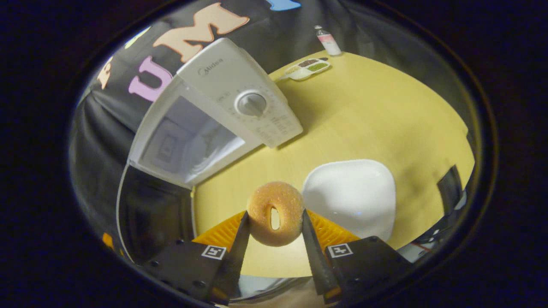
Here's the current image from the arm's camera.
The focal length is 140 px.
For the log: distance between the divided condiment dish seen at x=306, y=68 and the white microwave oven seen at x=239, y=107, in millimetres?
approx. 370 mm

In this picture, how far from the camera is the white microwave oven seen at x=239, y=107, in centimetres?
approx. 18.2 cm

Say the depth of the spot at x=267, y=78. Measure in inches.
approx. 6.4 in

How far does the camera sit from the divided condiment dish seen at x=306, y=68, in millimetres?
approx. 374 mm

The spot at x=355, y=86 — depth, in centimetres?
approx. 25.6 cm

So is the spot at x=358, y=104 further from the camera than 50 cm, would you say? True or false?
false

